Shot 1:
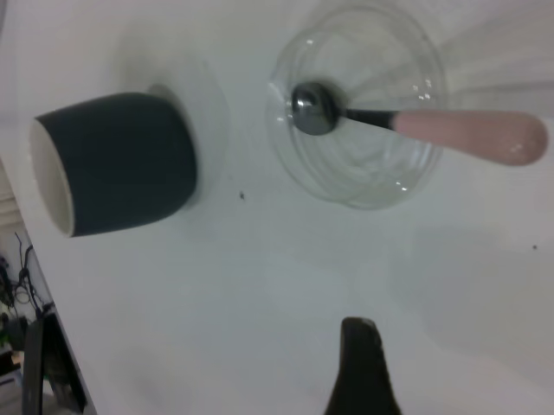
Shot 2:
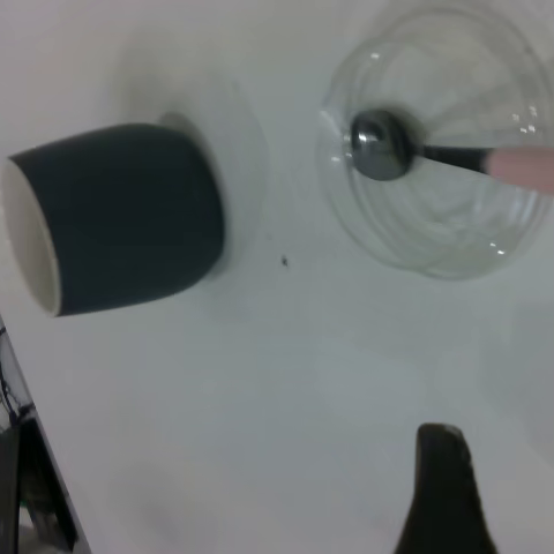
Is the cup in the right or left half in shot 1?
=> left
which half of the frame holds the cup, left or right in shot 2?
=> left
